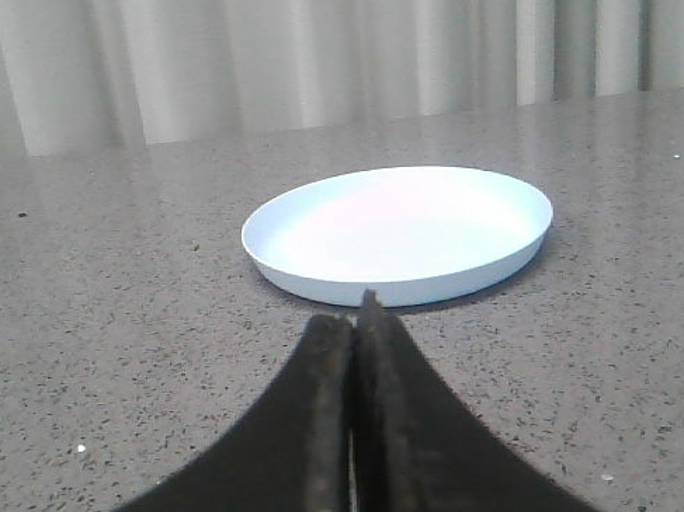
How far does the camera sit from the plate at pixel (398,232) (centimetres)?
44
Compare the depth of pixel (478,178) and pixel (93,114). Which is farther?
pixel (93,114)
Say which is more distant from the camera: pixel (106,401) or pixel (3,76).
pixel (3,76)
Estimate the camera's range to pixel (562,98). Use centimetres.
76
